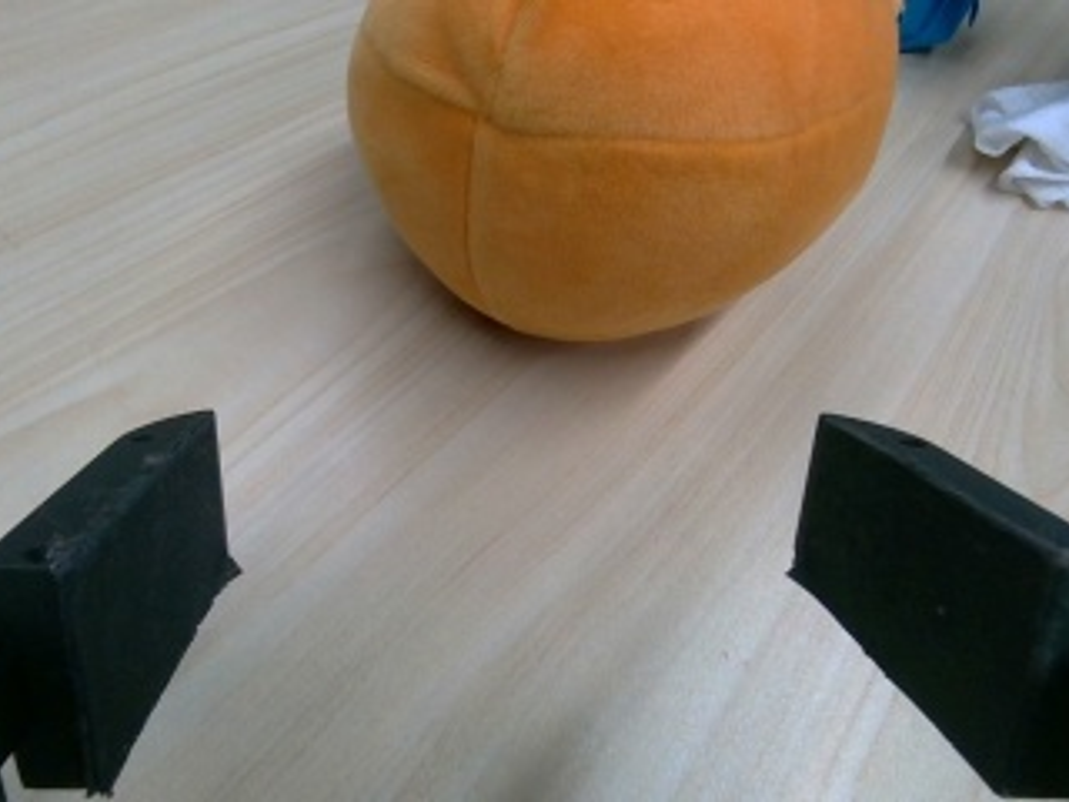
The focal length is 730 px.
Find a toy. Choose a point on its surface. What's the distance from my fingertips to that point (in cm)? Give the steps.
Where the fingertips would meet: at (513, 443), depth ≈ 11.2 cm
Toy: at (626, 152), depth ≈ 13.8 cm
Forward = object depth − fingertip depth = 13.8 − 11.2 = 2.6 cm
Right of the fingertips ≈ 2.4 cm
Down from the fingertips ≈ -5.4 cm
Distance = √(forward² + right² + down²) = √(2.6² + 2.4² + (-5.4)²) = 6.5 cm
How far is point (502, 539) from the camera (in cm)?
16.2
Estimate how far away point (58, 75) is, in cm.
26.0
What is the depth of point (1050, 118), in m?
0.249
